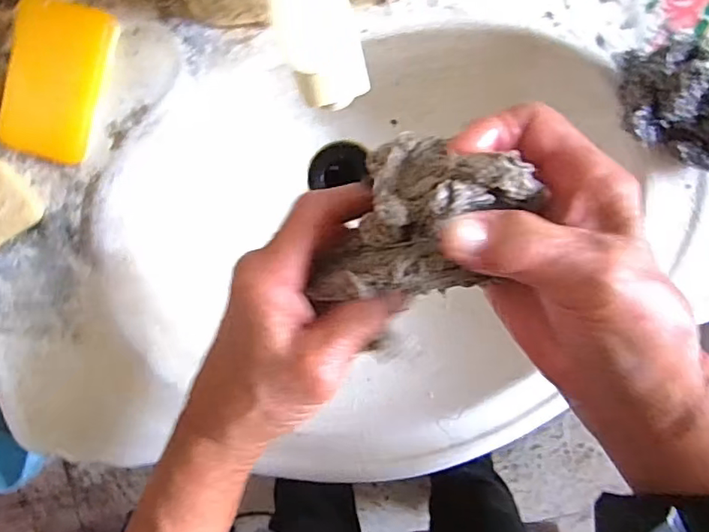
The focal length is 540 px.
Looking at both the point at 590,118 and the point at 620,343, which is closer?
the point at 620,343

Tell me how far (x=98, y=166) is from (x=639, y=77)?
350 millimetres

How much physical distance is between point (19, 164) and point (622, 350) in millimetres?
379

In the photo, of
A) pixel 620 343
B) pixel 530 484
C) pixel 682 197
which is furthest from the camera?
pixel 530 484

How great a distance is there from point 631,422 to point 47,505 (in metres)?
1.32

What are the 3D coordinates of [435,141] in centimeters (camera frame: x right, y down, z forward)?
(3.7, -5.9, 25.8)

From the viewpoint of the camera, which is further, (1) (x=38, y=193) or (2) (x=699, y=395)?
(1) (x=38, y=193)

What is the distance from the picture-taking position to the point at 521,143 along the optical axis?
26.1 centimetres

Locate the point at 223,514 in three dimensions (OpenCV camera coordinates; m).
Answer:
(-0.071, 0.133, 0.280)

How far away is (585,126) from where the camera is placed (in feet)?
1.32

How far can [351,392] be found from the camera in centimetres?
41.8

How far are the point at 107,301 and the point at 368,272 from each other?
0.722 ft

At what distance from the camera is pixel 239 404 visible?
257 millimetres

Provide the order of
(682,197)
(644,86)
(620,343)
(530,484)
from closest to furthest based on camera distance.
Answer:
(620,343) < (644,86) < (682,197) < (530,484)

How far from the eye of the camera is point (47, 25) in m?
0.33

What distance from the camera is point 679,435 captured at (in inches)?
10.10

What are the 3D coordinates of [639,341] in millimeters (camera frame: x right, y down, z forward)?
(115, 31, 233)

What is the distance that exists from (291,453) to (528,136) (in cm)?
26.0

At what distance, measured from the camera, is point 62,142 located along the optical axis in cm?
34.7

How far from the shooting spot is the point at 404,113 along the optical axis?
18.26 inches

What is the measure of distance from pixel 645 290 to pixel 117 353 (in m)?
0.33

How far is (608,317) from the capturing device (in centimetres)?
22.8
